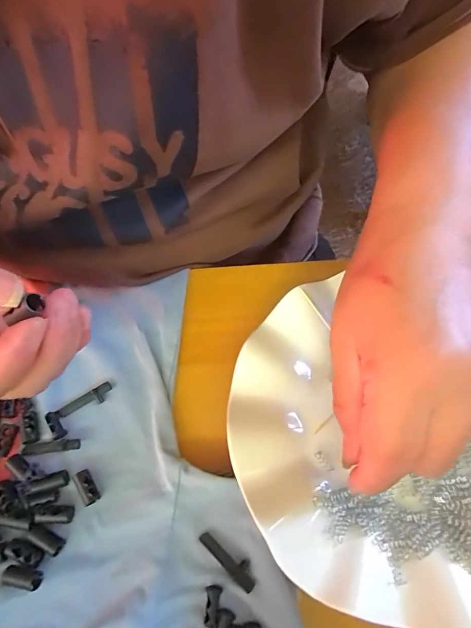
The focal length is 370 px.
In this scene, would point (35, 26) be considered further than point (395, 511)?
No

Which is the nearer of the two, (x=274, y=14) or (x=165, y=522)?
(x=274, y=14)

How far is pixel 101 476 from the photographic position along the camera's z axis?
8.06 inches

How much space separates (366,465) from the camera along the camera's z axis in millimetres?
157

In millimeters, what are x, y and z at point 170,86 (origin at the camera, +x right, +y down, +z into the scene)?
(-27, -93, 160)

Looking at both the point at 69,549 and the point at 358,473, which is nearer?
the point at 358,473

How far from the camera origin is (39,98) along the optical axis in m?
0.18

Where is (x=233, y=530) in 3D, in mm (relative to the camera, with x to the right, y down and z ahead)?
(-1, 115, 189)

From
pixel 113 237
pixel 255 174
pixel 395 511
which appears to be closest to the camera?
pixel 395 511

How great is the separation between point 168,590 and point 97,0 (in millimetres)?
258

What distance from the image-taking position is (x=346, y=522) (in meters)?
0.18

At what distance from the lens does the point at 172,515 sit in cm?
19.3

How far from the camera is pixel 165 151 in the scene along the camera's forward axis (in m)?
0.18

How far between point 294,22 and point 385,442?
0.599 feet

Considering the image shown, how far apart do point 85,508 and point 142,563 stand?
4.3cm

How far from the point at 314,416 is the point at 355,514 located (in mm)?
54

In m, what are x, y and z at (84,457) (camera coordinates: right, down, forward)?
(-0.087, 0.083, 0.210)

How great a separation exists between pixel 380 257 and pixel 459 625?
0.17 m

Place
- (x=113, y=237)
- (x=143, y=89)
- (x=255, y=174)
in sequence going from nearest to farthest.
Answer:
1. (x=143, y=89)
2. (x=113, y=237)
3. (x=255, y=174)

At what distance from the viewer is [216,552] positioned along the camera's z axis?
185 mm

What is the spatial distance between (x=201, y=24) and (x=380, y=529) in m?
0.24

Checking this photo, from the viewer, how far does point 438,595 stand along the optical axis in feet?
0.53

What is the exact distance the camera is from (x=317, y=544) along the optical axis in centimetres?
17.4
